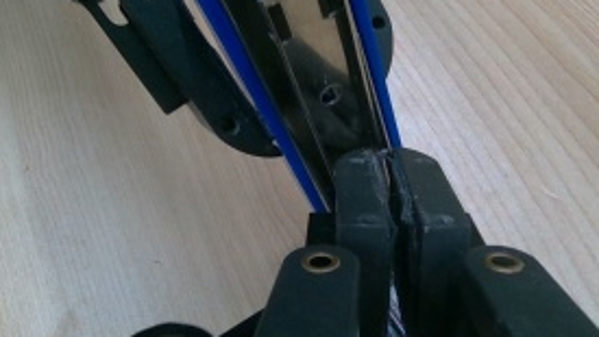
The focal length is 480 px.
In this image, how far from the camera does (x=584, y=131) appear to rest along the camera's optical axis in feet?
0.585

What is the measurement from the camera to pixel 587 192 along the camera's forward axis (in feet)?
0.556

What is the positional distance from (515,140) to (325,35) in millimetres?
129

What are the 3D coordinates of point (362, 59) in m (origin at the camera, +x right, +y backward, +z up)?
(0.011, -0.084, 0.020)

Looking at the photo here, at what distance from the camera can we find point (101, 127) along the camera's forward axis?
20.9 cm

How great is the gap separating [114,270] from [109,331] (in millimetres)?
22

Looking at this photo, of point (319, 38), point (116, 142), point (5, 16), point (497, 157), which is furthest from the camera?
point (5, 16)

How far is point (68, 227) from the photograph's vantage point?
0.195 meters

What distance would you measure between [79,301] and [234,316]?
0.193 feet

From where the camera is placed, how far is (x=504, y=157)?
0.179m

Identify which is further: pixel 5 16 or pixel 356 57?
pixel 5 16

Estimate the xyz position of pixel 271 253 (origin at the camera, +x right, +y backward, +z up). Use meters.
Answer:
(-0.010, -0.179, -0.032)

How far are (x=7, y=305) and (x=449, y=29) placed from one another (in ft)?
0.685

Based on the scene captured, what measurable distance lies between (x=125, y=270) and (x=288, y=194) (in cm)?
6.7

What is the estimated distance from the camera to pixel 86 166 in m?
0.203

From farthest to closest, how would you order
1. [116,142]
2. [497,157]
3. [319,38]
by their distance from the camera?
[116,142] → [497,157] → [319,38]

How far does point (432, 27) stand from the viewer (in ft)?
0.675

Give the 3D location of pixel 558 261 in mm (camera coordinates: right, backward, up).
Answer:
(93, -162, -34)

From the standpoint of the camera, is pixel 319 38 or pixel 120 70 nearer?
pixel 319 38

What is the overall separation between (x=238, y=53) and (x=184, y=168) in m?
0.122

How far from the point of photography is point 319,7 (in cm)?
7.9

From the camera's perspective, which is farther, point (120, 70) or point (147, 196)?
point (120, 70)

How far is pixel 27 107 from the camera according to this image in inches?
8.60
